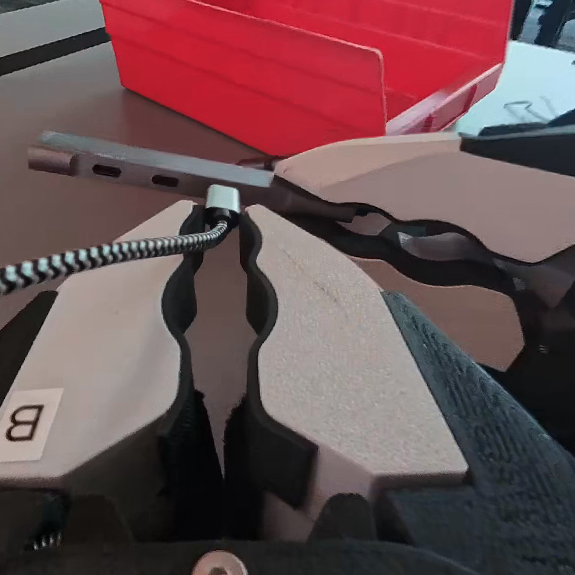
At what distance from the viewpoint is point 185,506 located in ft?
0.573

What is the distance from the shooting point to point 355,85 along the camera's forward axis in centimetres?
29.1

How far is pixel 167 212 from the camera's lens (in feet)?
0.380

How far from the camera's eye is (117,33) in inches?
15.71

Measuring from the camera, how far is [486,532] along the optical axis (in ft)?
0.208

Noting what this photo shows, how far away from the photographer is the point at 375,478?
67mm

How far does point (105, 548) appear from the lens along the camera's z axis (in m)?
0.052

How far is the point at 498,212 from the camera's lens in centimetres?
14.5

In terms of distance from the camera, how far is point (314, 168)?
0.499 feet
